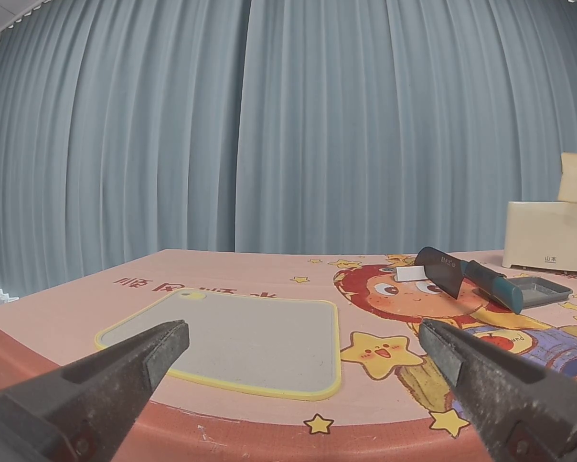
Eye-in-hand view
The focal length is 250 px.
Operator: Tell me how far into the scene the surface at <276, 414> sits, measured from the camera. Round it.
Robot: It's roughly 6 in from the lens.
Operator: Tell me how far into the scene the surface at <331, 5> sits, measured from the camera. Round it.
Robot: It's roughly 41 in from the lens.
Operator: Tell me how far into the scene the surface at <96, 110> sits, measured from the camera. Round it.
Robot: It's roughly 48 in from the lens.
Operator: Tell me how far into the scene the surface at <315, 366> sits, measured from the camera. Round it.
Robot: It's roughly 9 in from the lens.
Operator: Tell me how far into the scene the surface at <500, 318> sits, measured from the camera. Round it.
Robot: It's roughly 10 in from the lens.
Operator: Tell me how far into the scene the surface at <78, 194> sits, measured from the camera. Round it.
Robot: It's roughly 50 in from the lens.
